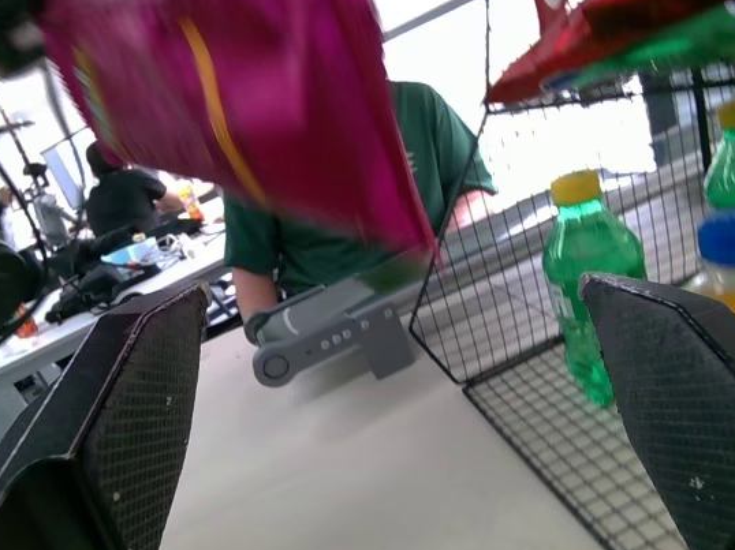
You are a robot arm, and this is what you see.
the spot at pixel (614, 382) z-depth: 9.7 centimeters
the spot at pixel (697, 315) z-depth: 7.4 centimeters
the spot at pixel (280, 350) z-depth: 48.3 centimeters
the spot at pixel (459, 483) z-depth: 36.5 centimeters
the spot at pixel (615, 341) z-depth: 9.4 centimeters
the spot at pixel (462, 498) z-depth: 35.3 centimeters
